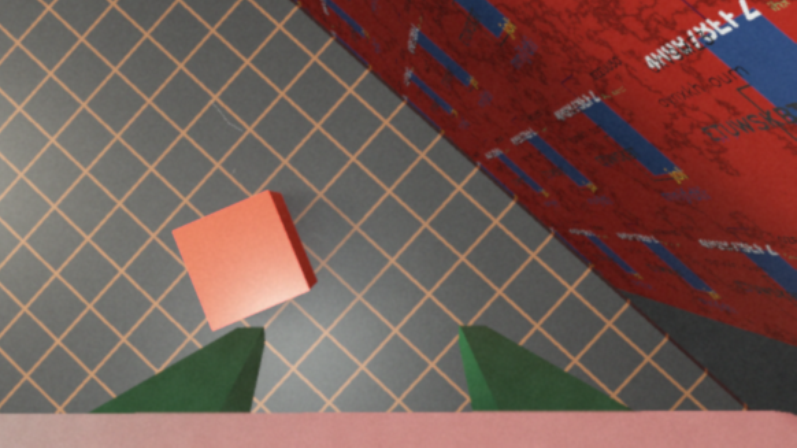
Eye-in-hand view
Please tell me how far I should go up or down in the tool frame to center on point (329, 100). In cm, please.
3.8 up

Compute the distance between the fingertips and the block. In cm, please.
8.9

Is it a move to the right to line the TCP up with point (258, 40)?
no

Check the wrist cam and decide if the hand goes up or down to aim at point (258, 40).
up

